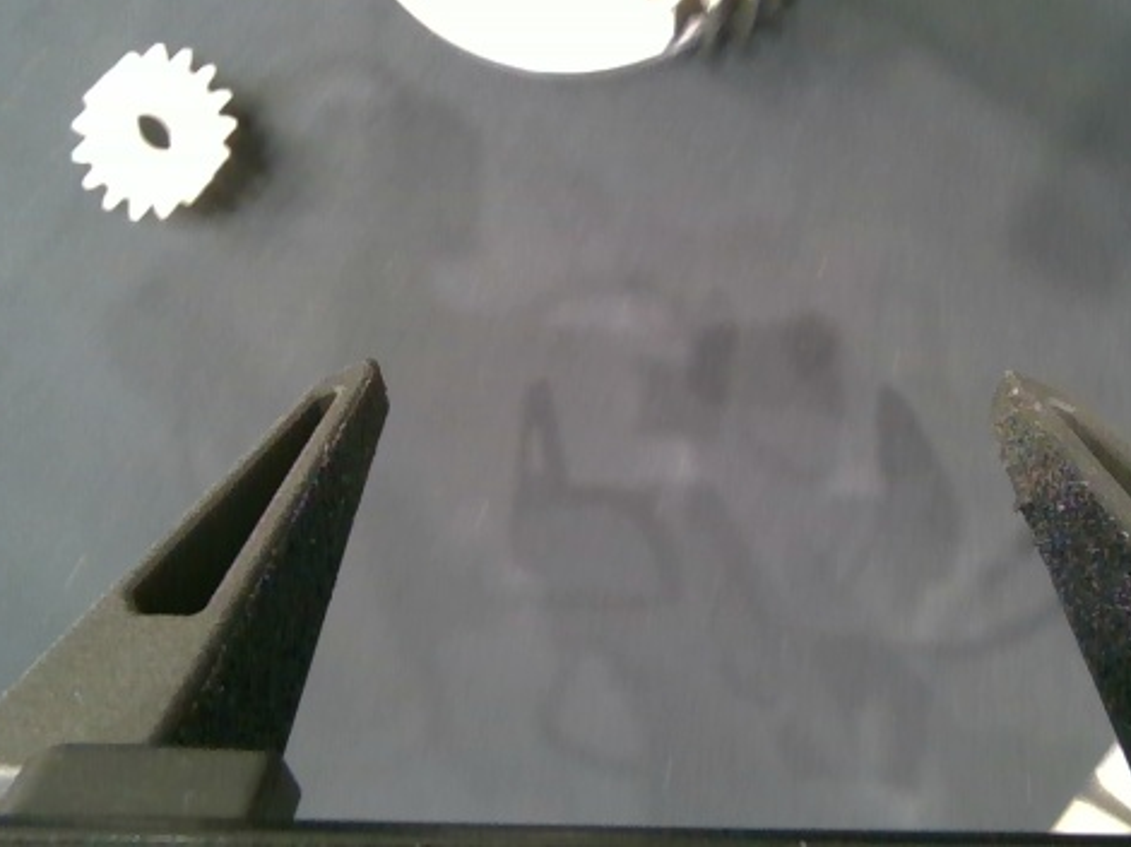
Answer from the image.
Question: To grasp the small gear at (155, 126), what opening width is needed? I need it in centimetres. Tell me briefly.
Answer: The estimated width of the small gear at (155, 126) is 4.6 cm.

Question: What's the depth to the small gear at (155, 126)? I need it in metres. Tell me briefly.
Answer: The camera sees the small gear at (155, 126) at a depth of 0.220 m.

